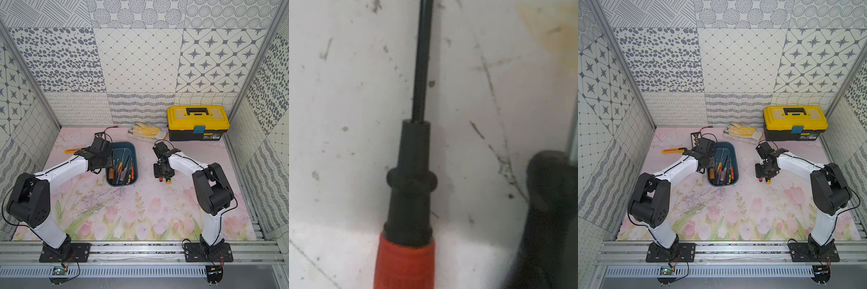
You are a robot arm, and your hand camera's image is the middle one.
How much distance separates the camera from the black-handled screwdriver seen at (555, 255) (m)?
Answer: 0.100
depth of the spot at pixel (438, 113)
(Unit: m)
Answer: 0.109
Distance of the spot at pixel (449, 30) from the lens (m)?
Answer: 0.103
